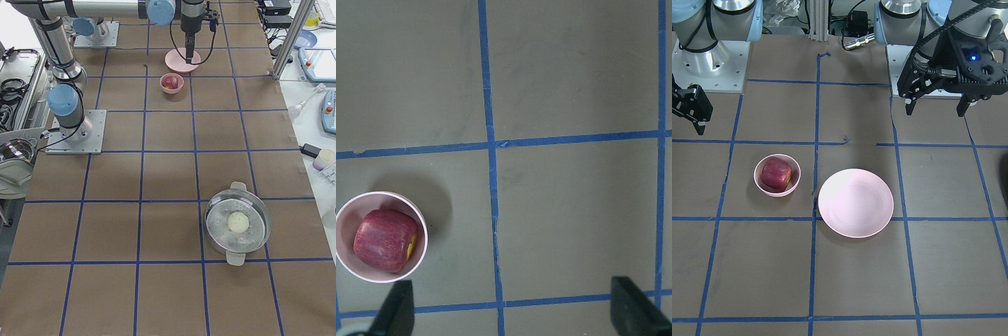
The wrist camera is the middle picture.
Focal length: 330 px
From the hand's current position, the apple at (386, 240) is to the left.
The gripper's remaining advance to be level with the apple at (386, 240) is 22.5cm.
